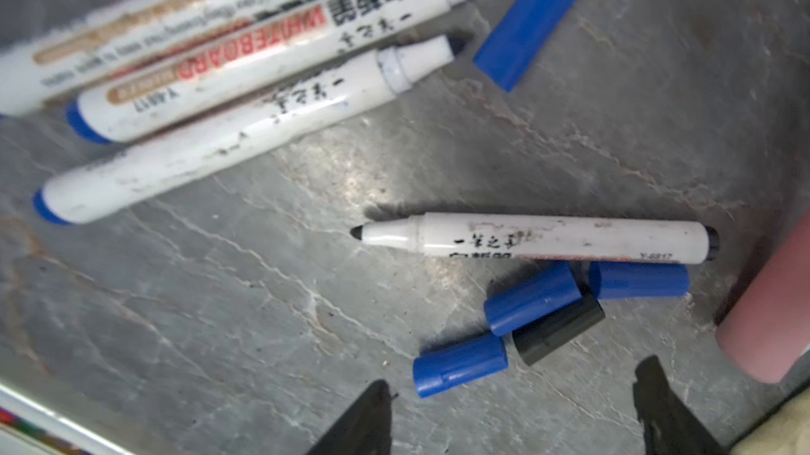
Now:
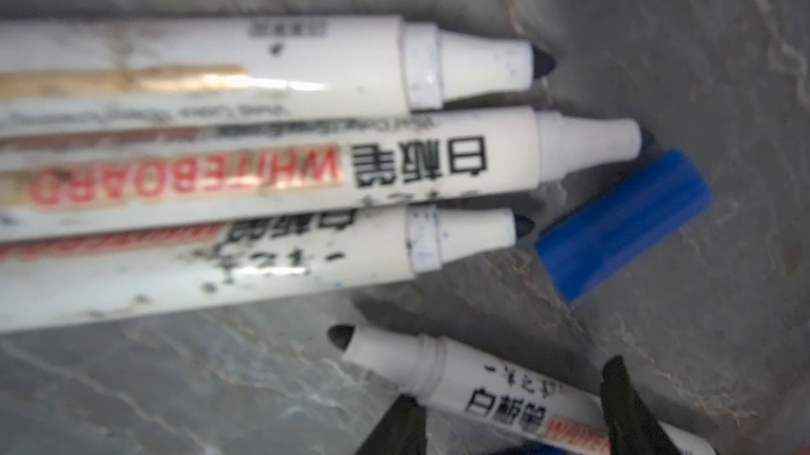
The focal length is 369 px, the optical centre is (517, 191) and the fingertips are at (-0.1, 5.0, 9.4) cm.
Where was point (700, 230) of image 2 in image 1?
[606, 27]
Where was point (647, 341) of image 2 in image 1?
[604, 141]
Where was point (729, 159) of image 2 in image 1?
out of view
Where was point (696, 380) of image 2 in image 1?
[667, 174]
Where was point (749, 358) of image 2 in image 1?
[709, 142]
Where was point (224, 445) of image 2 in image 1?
[320, 288]
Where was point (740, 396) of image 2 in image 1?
[719, 185]
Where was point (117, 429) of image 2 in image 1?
[254, 281]
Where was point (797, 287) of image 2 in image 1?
[721, 60]
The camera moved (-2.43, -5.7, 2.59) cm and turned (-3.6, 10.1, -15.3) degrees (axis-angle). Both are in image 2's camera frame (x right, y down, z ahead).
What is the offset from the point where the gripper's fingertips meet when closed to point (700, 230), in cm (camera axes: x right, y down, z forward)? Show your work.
In image 1: (606, 27)
Lens distortion: small
Without the rotation = (606, 27) rotated by (3.6, -10.1, 15.3) degrees = (584, 26)
Shift in y = 26 - 230 = -204 px
Pixels from centre = 26 - 191 = -165 px
Depth = (focal length * move down - pixels from centre * move ahead) / shift = (369 * (-5.7) - (-165) * 2.59) / (-204) = (-2103.3 - (-427.35)) / (-204) = -1675.95 / (-204) = 8.2 cm
Right of the camera = (x - centre x) * depth / focal length = (700 - 517) * 8.2 / 369 = 4.1 cm
Down from the camera = (y - centre y) * depth / focal length = (230 - 191) * 8.2 / 369 = 0.9 cm
Offset = (right, down, depth) - fingertips = (4.1, 0.9, 8.2) - (-0.1, 5.0, 9.4) = (4.2, -4.1, -1.2) cm
Is that point where the fingertips would close? no
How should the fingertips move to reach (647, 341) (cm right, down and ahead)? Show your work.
In image 1: (604, 141)
Lens distortion: small
Without the rotation = (604, 141) rotated by (3.6, -10.1, 15.3) degrees = (551, 135)
Shift in y = 135 - 341 = -206 px
Pixels from centre = 135 - 191 = -56 px
Depth = (focal length * move down - pixels from centre * move ahead) / shift = (369 * (-5.7) - (-56) * 2.59) / (-206) = (-2103.3 - (-145.04)) / (-206) = -1958.26 / (-206) = 9.5 cm
Right of the camera ~ 3.4 cm
Down from the camera ~ 3.6 cm
Offset = (right, down, depth) - fingertips = (3.4, 3.6, 9.5) - (-0.1, 5.0, 9.4) = (3.5, -1.4, 0.1) cm
Is that point where the fingertips would close? maybe
